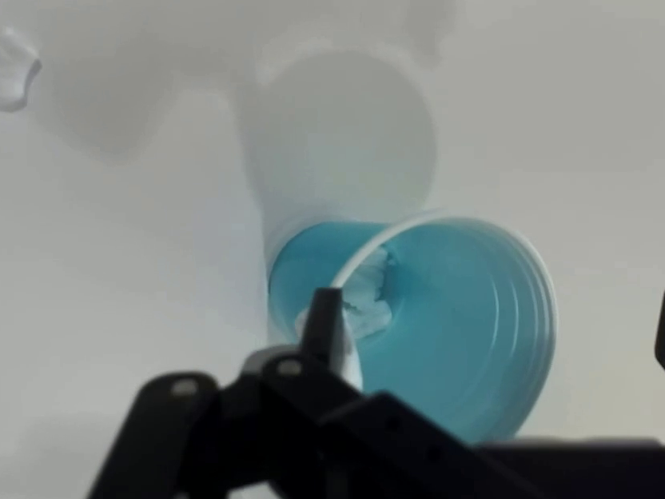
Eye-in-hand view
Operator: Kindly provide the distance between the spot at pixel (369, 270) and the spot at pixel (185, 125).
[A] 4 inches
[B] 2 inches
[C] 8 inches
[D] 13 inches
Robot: [A]
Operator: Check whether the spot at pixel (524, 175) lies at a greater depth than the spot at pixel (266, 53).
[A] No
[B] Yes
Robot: [B]
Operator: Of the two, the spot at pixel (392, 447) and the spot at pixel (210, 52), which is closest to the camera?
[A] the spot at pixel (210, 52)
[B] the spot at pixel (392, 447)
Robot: [B]
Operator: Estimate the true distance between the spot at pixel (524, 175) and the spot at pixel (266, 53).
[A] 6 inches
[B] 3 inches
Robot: [A]
